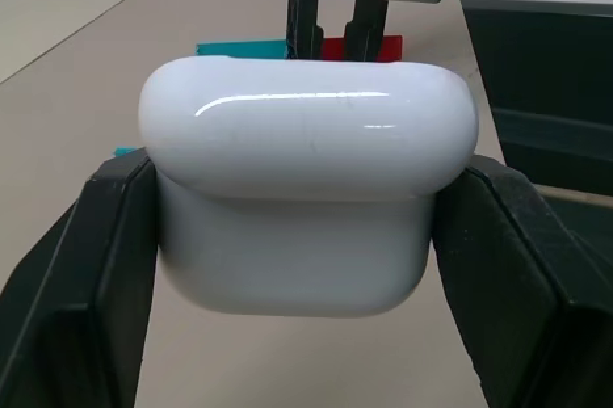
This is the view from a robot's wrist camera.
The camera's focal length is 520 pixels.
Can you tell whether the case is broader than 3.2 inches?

No

